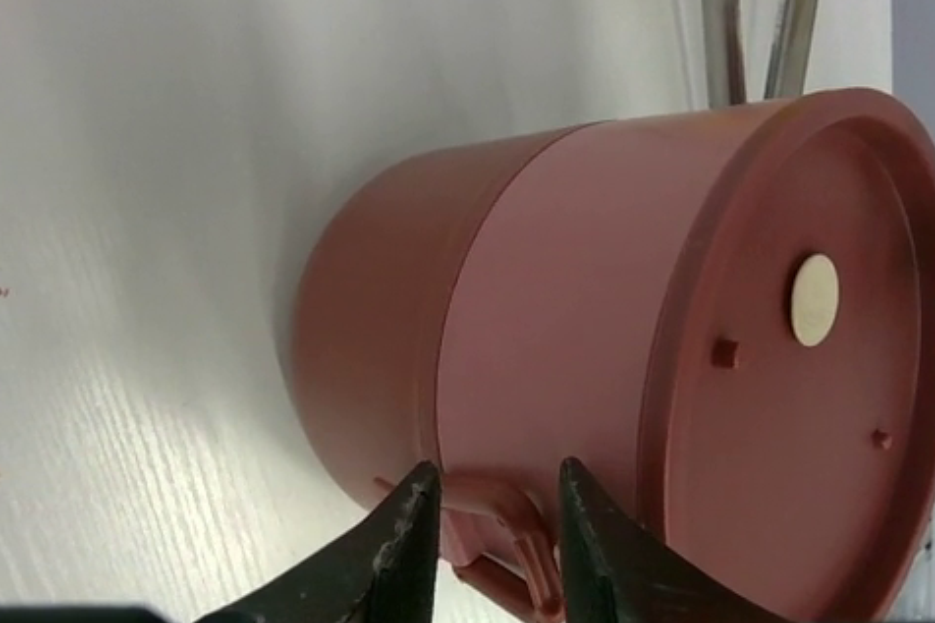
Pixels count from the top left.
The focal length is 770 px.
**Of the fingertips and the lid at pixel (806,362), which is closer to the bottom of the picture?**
The fingertips are closer to the bottom edge than the lid at pixel (806,362).

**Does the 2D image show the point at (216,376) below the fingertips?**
No.

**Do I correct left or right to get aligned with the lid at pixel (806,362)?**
Easy: right.

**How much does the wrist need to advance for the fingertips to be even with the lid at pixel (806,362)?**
Still 3.8 cm.

